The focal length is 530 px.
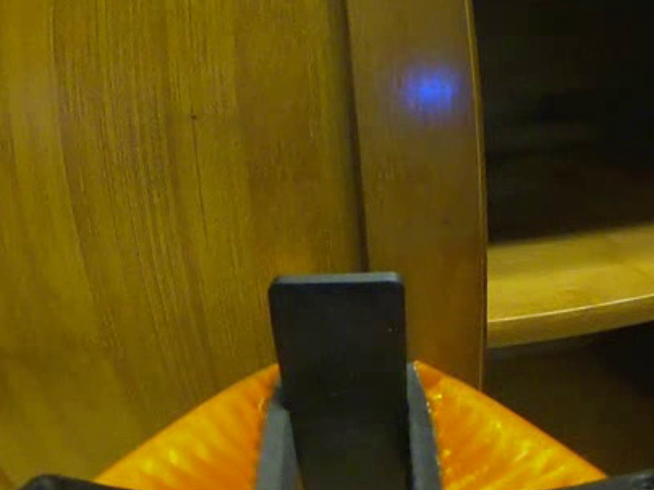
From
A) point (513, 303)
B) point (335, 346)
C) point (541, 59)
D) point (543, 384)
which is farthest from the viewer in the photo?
point (543, 384)

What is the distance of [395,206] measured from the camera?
14.0cm

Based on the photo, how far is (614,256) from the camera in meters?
0.19

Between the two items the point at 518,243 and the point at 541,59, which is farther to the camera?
the point at 541,59

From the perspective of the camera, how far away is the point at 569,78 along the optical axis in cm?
44.1

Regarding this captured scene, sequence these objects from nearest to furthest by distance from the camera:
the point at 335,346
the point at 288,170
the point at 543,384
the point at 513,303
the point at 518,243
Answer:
the point at 335,346
the point at 288,170
the point at 513,303
the point at 518,243
the point at 543,384

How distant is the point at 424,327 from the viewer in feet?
0.51

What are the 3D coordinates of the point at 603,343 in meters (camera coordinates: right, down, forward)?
(0.328, 0.153, 0.560)

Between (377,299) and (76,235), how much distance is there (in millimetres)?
103

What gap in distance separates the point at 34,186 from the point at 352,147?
10.6 centimetres

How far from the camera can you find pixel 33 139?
0.15 metres

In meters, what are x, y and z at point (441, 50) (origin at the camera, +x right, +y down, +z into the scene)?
(0.030, -0.057, 0.123)

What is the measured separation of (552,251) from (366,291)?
0.412 feet

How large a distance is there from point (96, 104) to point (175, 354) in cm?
9.7

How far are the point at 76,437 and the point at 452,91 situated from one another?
217 millimetres

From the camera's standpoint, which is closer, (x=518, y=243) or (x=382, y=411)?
(x=382, y=411)

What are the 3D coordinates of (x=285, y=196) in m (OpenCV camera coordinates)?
(-0.012, -0.015, 0.145)

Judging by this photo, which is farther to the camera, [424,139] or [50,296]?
[50,296]

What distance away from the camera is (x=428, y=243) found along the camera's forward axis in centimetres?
14.4

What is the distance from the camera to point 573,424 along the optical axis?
44.6 cm

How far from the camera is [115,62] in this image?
13.4cm

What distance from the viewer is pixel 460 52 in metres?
0.12

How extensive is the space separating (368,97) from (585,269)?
0.382 feet
